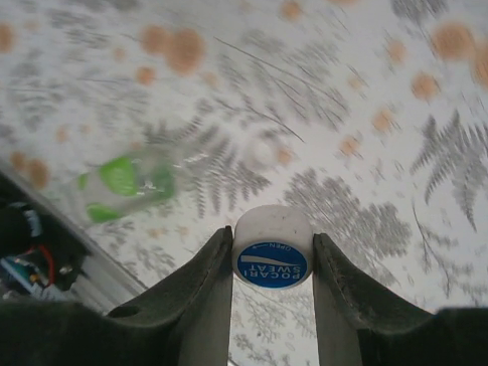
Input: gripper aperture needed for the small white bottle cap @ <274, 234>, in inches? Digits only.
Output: 1.0
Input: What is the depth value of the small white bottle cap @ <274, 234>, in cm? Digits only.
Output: 12.9
